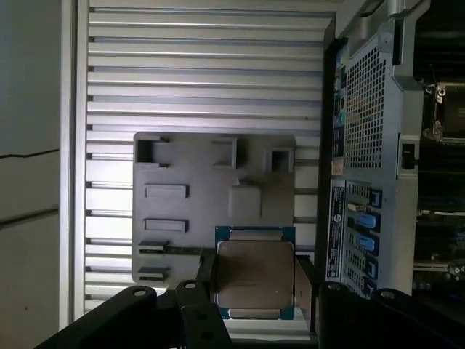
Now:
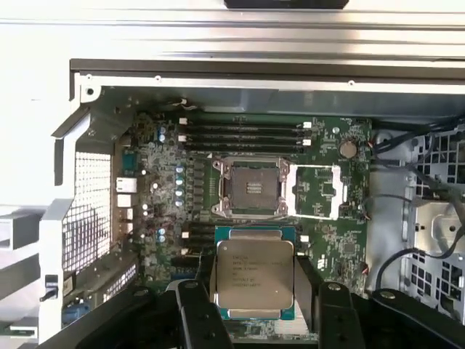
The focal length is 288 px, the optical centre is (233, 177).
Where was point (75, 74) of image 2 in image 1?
out of view
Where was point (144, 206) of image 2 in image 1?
hidden
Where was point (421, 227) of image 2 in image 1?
out of view
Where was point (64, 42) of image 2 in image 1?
out of view
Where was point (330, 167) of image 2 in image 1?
out of view
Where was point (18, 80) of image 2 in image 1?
out of view
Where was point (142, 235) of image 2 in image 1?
hidden
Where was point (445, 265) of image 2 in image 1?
out of view
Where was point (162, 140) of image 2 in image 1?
hidden
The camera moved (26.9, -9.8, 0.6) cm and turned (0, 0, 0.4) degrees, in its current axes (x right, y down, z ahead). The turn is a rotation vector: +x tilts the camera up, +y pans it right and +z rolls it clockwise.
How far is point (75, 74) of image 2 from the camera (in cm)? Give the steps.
In image 1: out of view, so can't triangulate
Depth by eye ≈ 20.6 cm
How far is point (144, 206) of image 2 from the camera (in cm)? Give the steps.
In image 1: hidden, so can't triangulate
Depth by eye ≈ 34.7 cm
